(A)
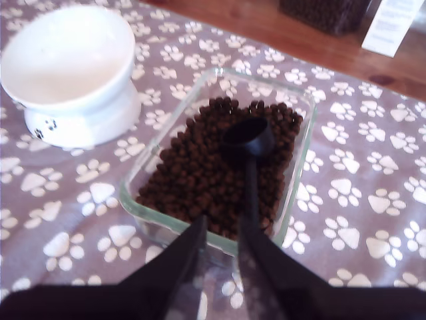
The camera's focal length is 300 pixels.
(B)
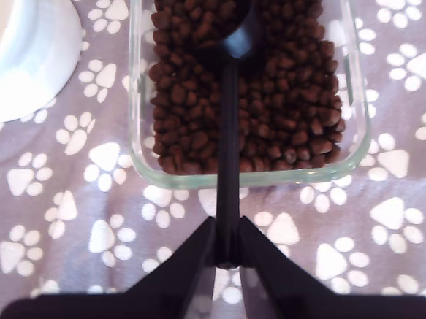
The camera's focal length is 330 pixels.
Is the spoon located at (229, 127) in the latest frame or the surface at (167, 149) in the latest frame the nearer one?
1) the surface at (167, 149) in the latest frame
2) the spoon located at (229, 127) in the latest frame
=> 2
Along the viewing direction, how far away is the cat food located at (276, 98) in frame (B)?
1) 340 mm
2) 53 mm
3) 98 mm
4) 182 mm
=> 4
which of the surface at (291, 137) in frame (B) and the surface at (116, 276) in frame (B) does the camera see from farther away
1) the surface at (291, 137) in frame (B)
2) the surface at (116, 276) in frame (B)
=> 2
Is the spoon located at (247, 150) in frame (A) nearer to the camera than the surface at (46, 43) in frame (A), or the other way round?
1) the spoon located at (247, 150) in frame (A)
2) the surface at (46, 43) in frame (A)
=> 1
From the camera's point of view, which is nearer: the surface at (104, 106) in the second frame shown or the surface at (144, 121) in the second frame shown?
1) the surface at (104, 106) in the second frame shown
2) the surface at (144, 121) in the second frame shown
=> 2
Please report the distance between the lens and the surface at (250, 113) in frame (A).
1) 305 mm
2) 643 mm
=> 1
